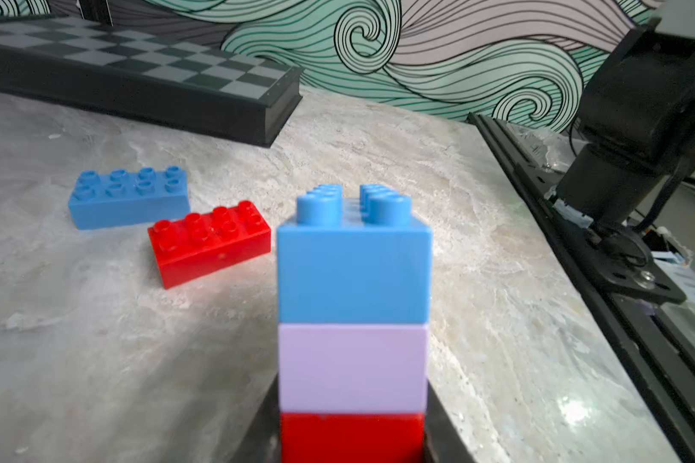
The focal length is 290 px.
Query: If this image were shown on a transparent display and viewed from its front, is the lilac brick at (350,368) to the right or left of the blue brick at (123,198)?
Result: Right
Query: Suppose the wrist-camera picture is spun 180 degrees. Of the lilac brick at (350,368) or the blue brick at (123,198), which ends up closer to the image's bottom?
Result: The blue brick
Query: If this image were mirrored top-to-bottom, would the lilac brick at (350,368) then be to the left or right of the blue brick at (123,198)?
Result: Right
